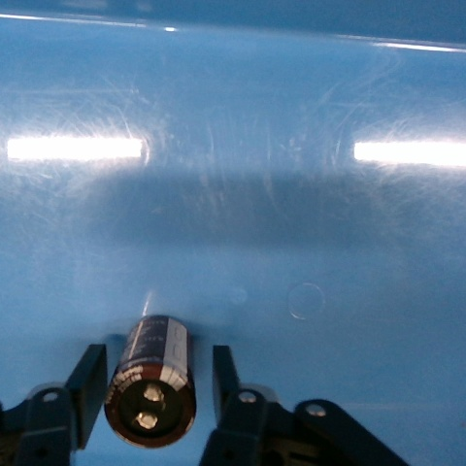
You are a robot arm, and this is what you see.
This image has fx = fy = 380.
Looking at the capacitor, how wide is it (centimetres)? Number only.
2.8

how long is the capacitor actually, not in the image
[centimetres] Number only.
5.0

